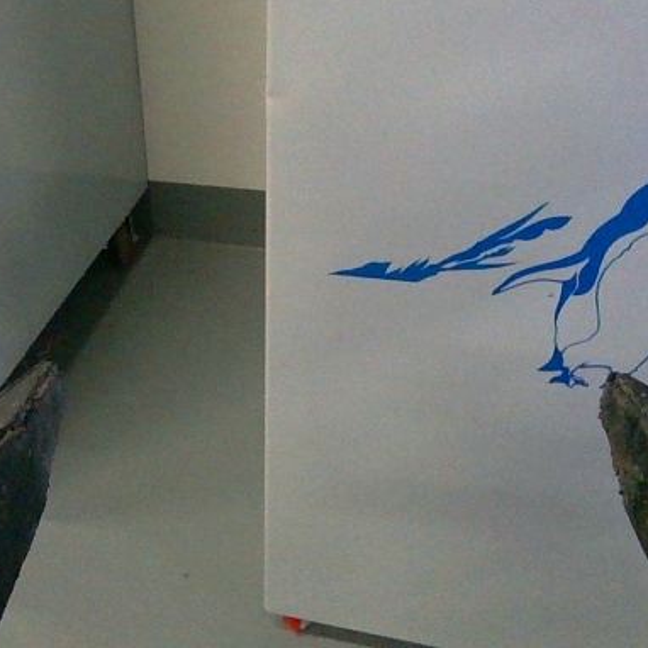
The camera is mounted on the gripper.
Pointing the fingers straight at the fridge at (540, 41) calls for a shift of 10.6 cm to the right and 0.3 cm up.
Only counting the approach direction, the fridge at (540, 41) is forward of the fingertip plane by 21.4 cm.
